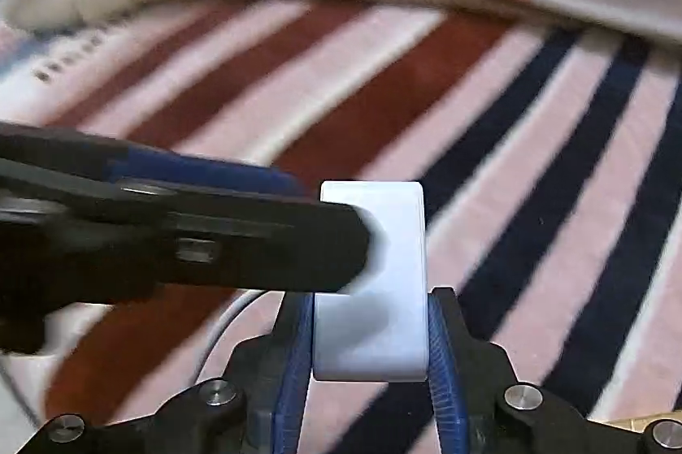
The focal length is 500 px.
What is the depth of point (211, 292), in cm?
29.2
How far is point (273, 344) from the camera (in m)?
0.095
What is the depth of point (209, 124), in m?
0.416
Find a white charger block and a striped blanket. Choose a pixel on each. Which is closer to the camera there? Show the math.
White charger block: at (369, 329), depth ≈ 11.2 cm
Striped blanket: at (662, 227), depth ≈ 27.9 cm
Compare the depths: 11.2 < 27.9
Closer to the camera: white charger block
